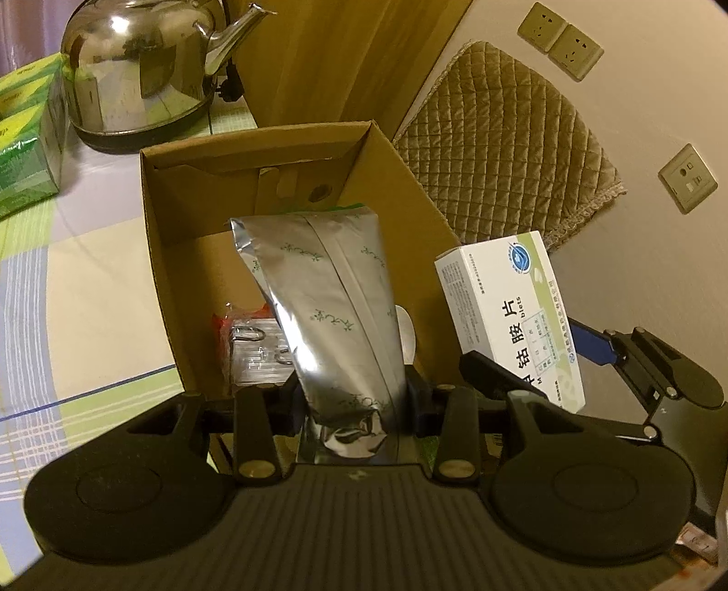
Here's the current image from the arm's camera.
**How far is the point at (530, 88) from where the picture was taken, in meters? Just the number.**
0.472

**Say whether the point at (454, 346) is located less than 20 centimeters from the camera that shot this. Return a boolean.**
False

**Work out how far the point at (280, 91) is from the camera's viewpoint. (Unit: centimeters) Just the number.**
55.9

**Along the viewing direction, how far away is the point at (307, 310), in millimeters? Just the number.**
111

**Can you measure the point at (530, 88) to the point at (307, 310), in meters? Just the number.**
0.606

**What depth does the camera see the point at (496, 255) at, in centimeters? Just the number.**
17.4

